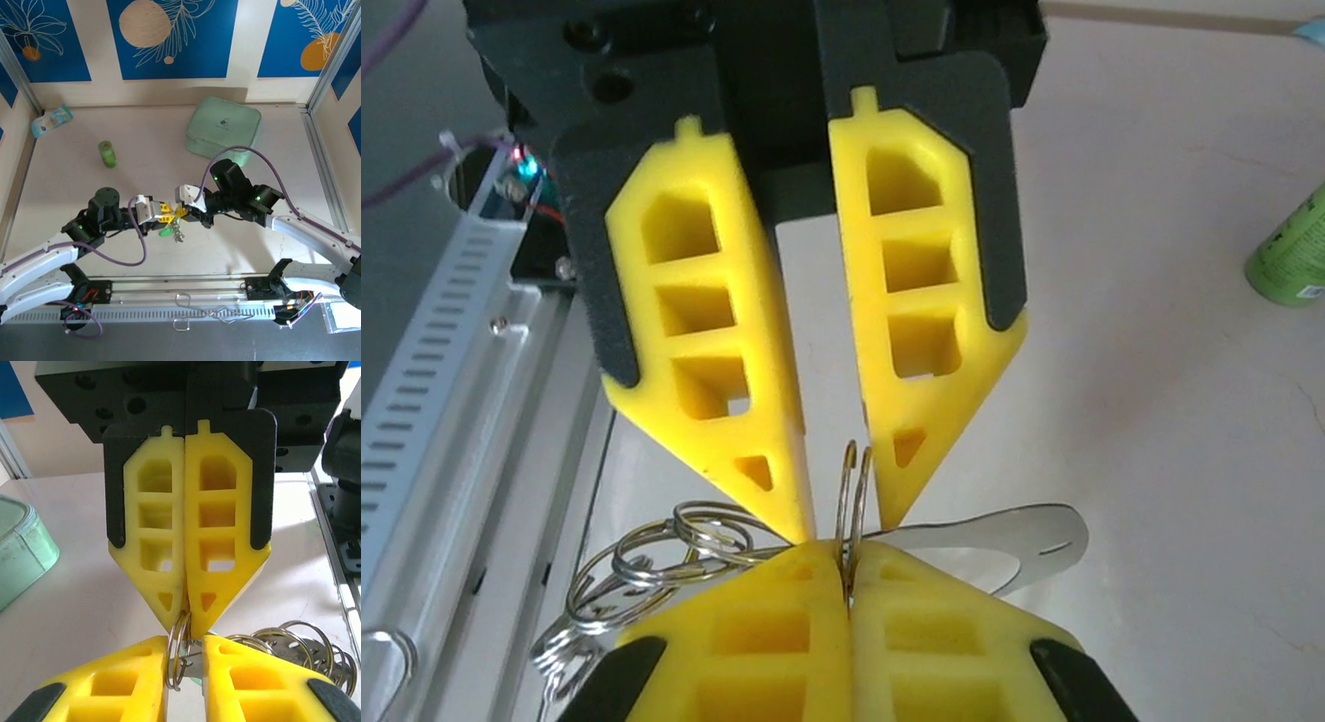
**Question:** Please say distance from gripper finger tip until the upright green cylinder near x=1295, y=248.
**Answer:** ~40.5cm

